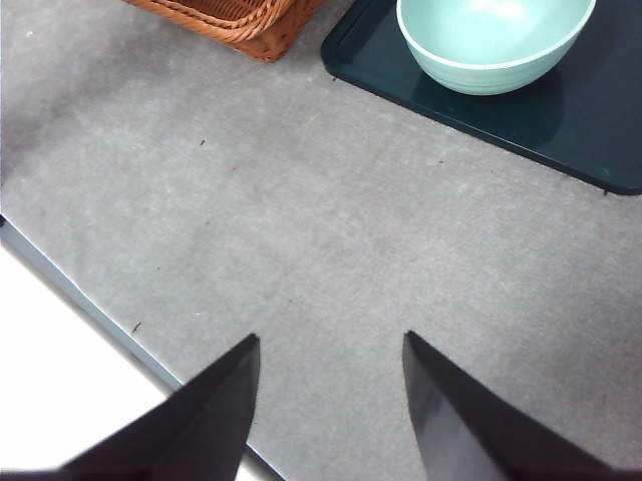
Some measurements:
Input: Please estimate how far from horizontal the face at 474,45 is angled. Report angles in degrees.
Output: 11
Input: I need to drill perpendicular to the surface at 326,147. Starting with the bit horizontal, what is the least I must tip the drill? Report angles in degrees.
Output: 90
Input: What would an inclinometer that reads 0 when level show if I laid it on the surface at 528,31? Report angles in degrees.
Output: 26
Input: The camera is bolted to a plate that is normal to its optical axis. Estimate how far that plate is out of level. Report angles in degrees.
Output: 27
